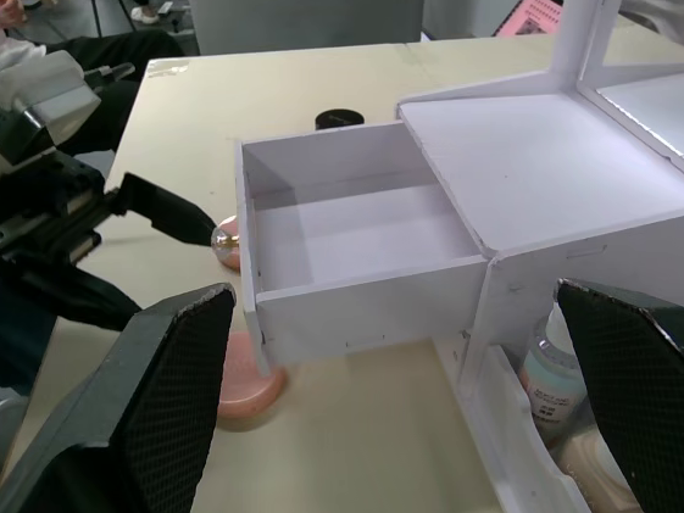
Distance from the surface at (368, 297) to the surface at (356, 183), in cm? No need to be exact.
About 13 cm.
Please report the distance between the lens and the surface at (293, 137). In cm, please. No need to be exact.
About 30 cm.
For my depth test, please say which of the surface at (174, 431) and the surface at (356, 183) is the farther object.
The surface at (356, 183).
